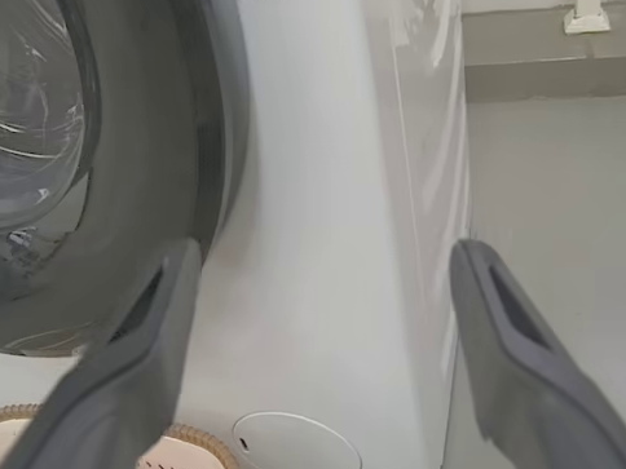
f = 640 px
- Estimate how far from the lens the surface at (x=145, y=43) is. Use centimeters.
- 30.4 cm
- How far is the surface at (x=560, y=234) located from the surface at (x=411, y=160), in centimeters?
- 49.7 cm
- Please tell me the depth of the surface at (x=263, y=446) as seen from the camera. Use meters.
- 0.544 m
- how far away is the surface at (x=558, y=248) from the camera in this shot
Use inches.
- 31.9 in
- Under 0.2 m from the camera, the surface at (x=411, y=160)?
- no
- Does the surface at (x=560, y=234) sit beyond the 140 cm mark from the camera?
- no
